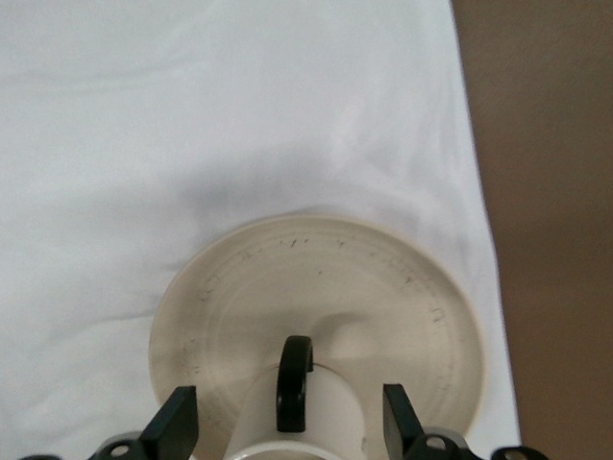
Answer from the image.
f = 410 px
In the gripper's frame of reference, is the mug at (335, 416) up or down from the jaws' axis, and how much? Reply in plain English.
About 5.0 centimetres down.

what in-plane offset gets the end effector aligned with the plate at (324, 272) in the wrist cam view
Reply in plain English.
Move the gripper 1.7 centimetres to the right and 3.4 centimetres up.

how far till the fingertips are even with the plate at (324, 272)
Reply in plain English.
About 10.8 centimetres along the axis.

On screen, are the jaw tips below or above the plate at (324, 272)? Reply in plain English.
In the image, the jaw tips are below the plate at (324, 272).

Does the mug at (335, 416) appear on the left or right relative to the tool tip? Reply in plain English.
Right for the mug at (335, 416).

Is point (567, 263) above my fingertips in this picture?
Yes.

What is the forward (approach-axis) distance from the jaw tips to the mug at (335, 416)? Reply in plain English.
That'd be 7.6 centimetres.

